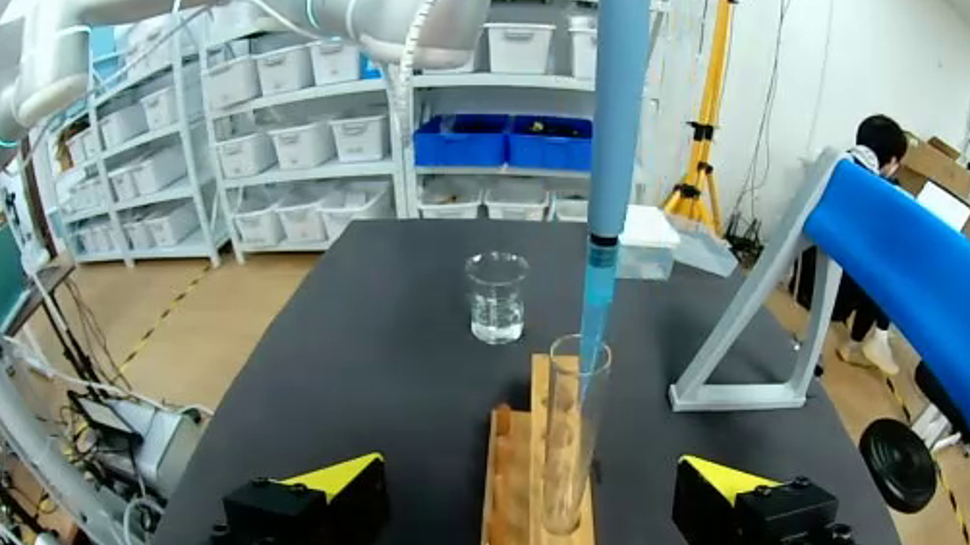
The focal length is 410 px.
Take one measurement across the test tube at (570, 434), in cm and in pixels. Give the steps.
Real size ≈ 1.8 cm
Edges: (547, 432), (595, 437)
Size in the image = √((595 − 547)² + (437 − 432)²) = 48 px
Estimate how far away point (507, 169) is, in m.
1.719
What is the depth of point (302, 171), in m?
1.737
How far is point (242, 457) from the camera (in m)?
0.293
